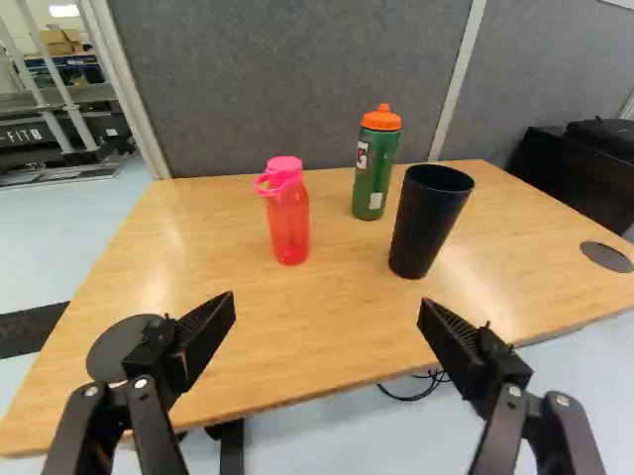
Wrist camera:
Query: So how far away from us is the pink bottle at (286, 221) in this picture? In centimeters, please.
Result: Approx. 36.4 cm
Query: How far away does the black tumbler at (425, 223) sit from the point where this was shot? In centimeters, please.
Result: Approx. 32.0 cm
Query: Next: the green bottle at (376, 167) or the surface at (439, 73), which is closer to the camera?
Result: The green bottle at (376, 167)
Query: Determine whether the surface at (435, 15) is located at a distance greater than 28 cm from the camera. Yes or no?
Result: Yes
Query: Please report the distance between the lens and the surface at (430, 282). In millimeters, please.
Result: Approx. 396 mm
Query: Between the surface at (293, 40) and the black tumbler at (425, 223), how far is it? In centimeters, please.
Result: Approx. 55.0 cm
